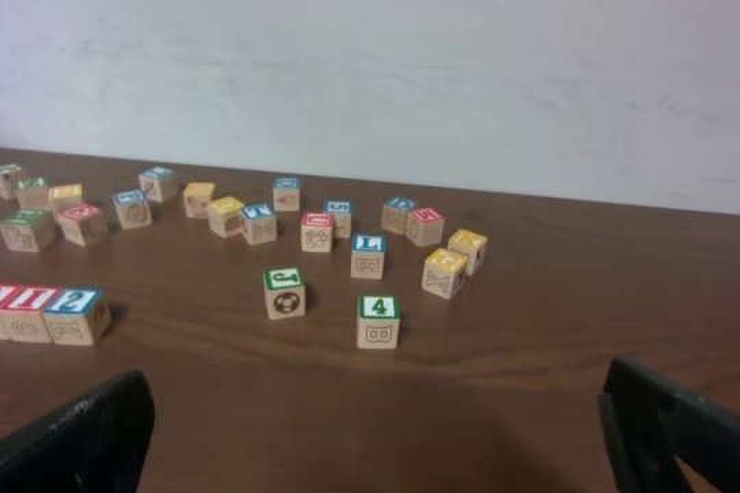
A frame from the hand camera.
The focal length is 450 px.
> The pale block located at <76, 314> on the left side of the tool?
yes
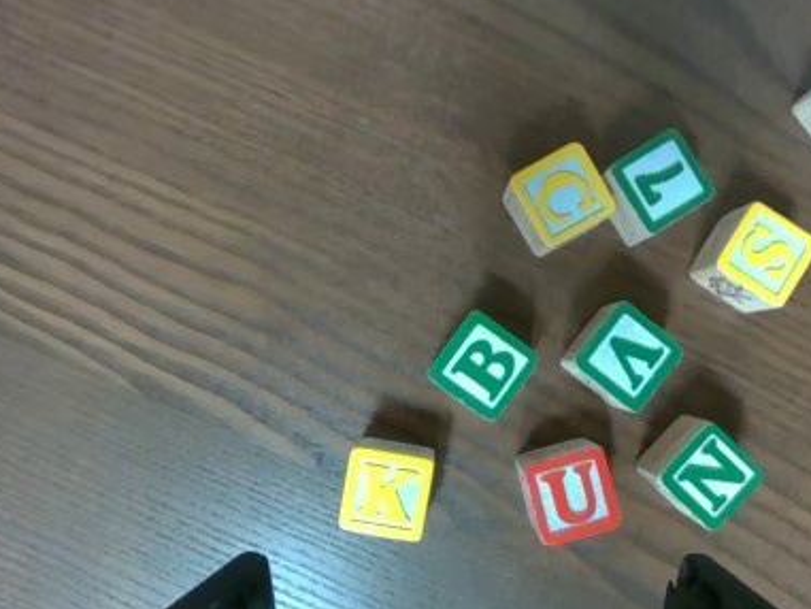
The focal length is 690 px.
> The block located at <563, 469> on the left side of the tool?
no
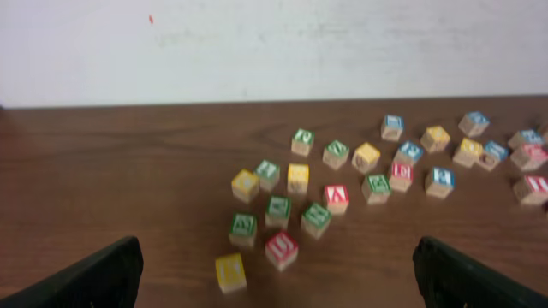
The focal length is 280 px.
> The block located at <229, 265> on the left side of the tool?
yes
